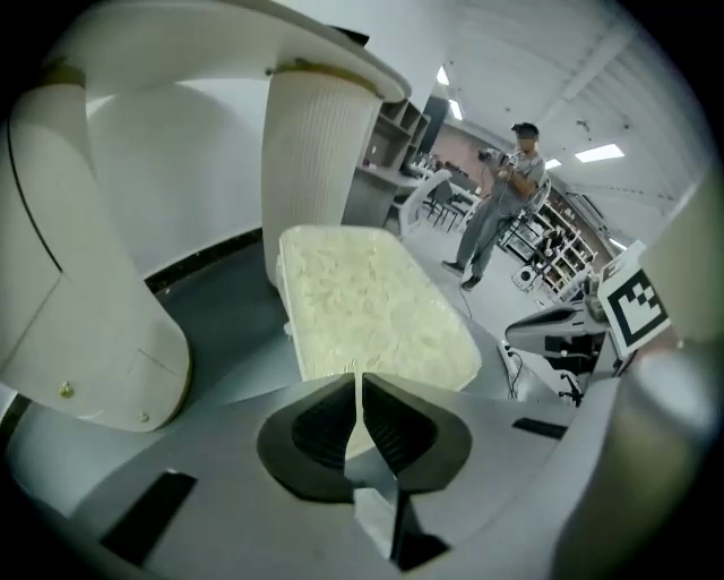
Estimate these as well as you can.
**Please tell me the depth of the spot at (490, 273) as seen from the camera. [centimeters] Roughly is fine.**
~231 centimeters

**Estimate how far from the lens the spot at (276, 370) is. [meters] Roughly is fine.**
~0.52 meters

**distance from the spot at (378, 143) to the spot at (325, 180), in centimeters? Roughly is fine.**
~108 centimeters

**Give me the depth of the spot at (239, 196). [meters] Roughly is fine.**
~0.62 meters

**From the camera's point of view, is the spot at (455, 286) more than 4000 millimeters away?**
no

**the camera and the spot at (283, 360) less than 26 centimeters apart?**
no

